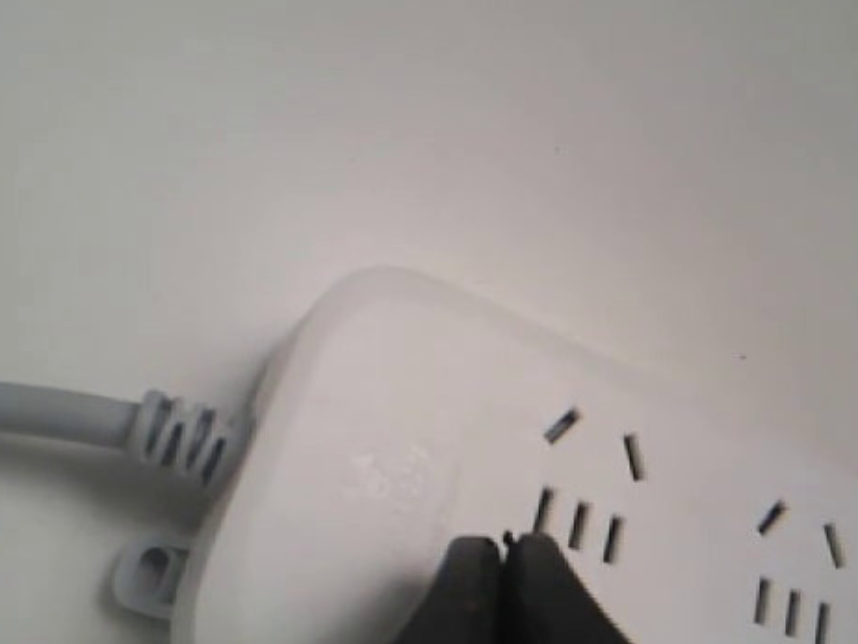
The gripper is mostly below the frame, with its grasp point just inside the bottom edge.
depth at the power strip near (366, 461): 13.8 centimeters.
hand-cam up/down offset from the tool axis to the power strip near (366, 461): Up 1.5 centimeters.
the power strip near (366, 461) left/right of gripper: Left.
